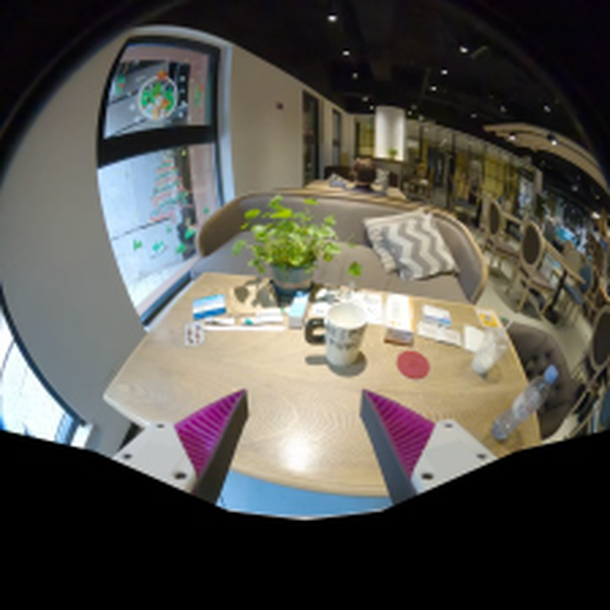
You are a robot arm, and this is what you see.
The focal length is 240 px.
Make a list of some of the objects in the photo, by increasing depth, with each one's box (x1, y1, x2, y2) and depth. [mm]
white mug: [305, 302, 368, 368]; 538 mm
red round coaster: [398, 351, 430, 379]; 542 mm
white card: [463, 324, 485, 351]; 598 mm
white card: [185, 321, 204, 346]; 620 mm
potted green plant: [231, 196, 362, 297]; 647 mm
blue and white box: [289, 291, 310, 330]; 651 mm
blue and white box: [193, 294, 226, 319]; 678 mm
grey zigzag pillow: [381, 215, 458, 280]; 1268 mm
grey sofa: [191, 191, 487, 302]; 1509 mm
wooden chair: [482, 202, 520, 270]; 2243 mm

